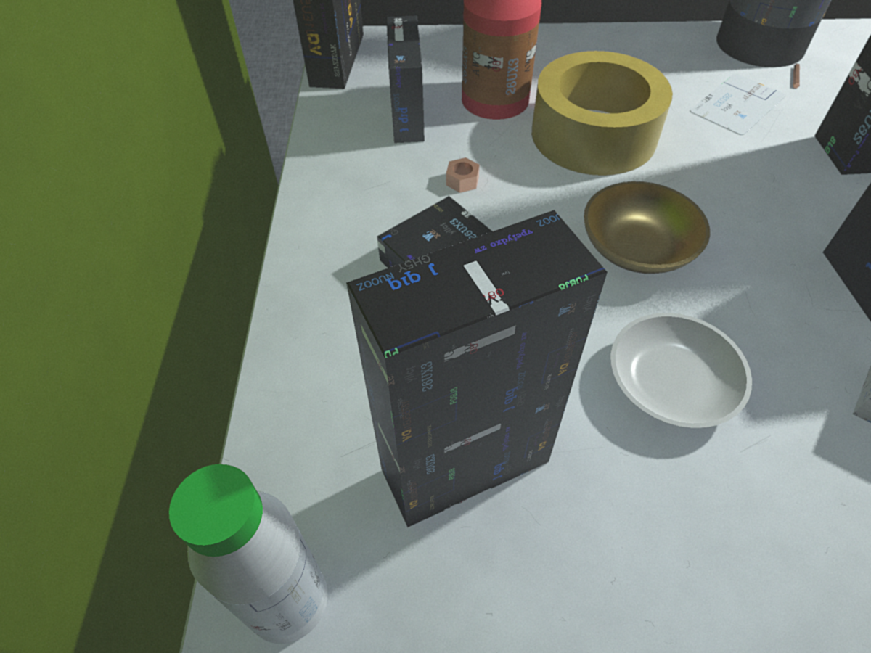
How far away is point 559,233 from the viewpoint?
0.253 meters

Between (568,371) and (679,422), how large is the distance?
12.1 cm

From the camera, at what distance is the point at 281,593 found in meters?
0.265

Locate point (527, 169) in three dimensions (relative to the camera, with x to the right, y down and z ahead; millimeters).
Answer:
(78, -134, 540)

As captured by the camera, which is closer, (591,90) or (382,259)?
(382,259)

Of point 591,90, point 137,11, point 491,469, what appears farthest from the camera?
point 591,90

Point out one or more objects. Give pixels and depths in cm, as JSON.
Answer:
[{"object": "bottle", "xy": [249, 553], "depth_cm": 23.6}]

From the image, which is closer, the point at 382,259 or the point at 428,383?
the point at 428,383

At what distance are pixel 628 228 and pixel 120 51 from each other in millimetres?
390

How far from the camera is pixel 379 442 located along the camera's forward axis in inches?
13.12

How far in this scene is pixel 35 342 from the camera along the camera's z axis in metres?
0.343

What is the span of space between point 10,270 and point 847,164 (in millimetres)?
601

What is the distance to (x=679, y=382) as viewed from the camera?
0.406m

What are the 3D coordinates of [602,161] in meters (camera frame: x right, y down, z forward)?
(0.138, -0.136, 0.522)

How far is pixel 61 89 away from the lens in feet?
1.213

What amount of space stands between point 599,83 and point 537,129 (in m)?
0.079

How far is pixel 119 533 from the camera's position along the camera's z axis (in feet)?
1.411

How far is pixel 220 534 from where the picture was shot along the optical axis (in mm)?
219
